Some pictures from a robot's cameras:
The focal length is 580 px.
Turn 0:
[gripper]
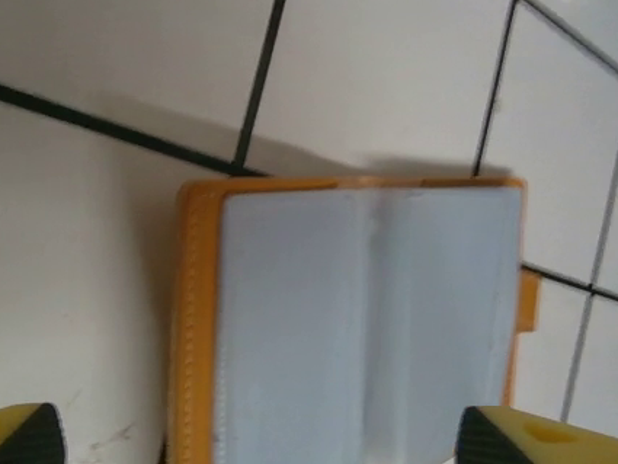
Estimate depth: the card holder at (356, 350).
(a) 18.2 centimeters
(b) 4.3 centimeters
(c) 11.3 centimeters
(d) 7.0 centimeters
(a)
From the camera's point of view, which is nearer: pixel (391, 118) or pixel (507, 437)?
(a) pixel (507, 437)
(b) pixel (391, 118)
(a)
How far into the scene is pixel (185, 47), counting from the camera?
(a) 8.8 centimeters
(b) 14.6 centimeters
(b)
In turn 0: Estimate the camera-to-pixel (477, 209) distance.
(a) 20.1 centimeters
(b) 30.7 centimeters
(a)
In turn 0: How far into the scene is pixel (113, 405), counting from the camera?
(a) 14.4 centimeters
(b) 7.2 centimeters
(a)
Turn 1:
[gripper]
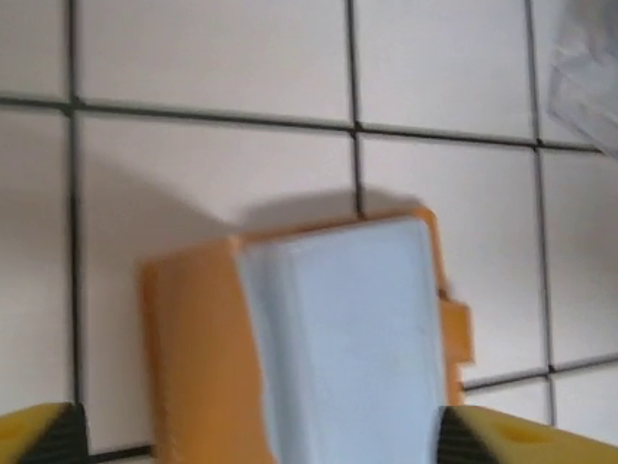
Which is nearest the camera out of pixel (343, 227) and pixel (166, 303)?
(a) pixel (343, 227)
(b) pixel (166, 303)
(b)
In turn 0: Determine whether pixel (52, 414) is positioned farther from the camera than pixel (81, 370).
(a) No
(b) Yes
(a)
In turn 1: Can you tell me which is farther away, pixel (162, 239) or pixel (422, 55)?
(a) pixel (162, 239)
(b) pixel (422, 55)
(b)
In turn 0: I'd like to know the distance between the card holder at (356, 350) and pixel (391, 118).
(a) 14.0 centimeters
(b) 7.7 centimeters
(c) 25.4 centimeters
(b)
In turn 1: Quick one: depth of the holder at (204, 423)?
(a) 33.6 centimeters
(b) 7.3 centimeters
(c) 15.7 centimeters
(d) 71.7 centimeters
(c)
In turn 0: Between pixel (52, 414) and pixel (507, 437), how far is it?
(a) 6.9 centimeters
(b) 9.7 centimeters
(a)
